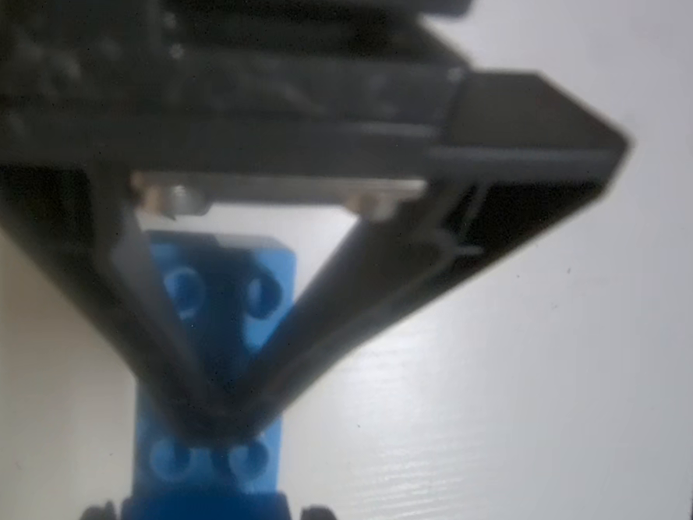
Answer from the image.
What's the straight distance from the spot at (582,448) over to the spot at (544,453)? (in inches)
0.7
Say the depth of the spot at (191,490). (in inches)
3.5
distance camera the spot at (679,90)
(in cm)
23.2
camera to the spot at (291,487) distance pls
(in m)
0.202
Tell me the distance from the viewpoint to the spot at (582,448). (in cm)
24.9
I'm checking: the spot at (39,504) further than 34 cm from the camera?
no
